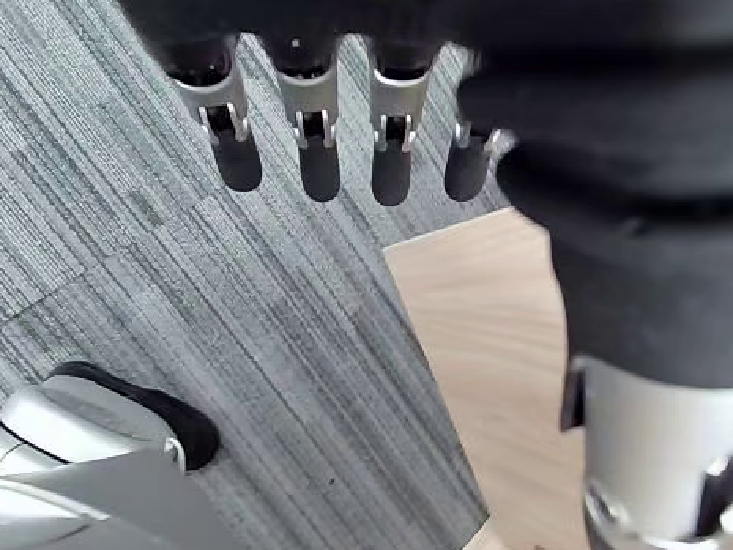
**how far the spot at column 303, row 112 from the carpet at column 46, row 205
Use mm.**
approx. 490mm

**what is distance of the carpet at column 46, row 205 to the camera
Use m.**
approx. 0.516m

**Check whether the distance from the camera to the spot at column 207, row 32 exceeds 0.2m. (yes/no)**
no

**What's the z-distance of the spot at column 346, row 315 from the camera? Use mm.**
approx. 634mm

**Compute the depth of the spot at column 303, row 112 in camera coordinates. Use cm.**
approx. 14.6cm

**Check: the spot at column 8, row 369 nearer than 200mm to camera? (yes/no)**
no

